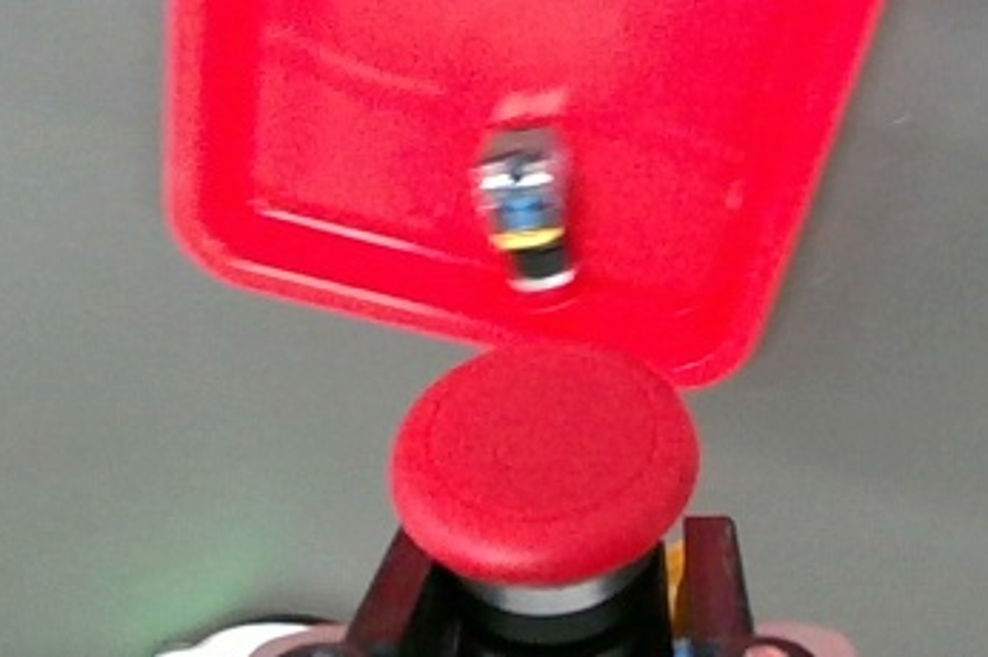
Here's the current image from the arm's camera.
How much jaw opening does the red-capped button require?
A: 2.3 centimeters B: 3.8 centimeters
B: 3.8 centimeters
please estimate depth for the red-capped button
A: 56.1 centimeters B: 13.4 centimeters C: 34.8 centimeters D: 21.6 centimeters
B: 13.4 centimeters
